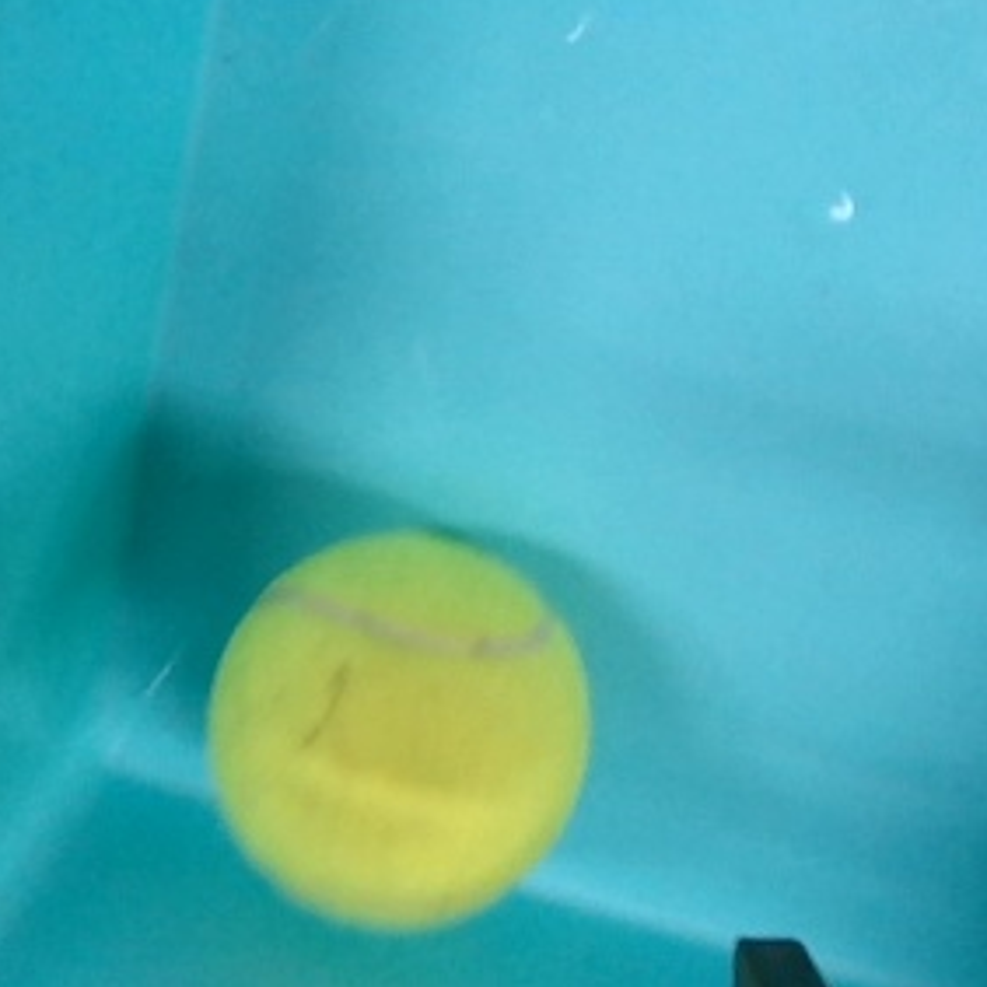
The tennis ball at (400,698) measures 0.072 meters across.
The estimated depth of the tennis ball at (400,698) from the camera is 0.242 meters.
